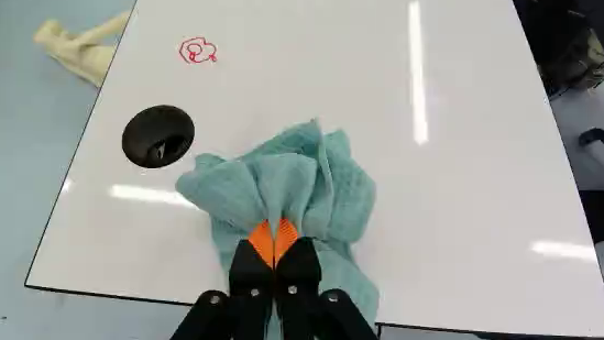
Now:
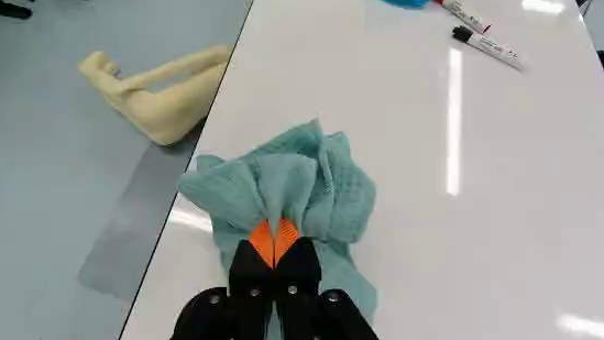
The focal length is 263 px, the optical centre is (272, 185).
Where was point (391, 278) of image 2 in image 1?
[296, 85]
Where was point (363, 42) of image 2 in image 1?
out of view
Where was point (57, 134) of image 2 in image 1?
[20, 105]
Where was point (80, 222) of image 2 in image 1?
[55, 183]
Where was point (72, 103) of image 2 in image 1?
[31, 75]
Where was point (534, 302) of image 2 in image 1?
[411, 88]
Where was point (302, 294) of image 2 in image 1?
on the gripper
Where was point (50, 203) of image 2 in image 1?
[22, 169]
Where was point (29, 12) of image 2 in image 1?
out of view
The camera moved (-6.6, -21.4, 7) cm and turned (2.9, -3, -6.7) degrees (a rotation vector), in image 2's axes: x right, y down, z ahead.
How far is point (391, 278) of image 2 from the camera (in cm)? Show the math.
Same point in image 1: (296, 85)
Lens distortion: small
Corrected for the turn = (296, 85) rotated by (-2.9, 3, 6.7) degrees = (320, 103)
Disparity in y = 103 − 278 = -175 px
Pixels from centre = 103 − 185 = -82 px
Depth = (focal length × move down − pixels from centre × move ahead) / disparity = (263 × (-21.4) − (-82) × 7) / (-175) = (-5628.2 − (-574)) / (-175) = -5054.2 / (-175) = 28.9 cm
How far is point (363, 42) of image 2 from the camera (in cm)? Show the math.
Same point in image 1: out of view, so can't triangulate
Depth ≈ 43.3 cm
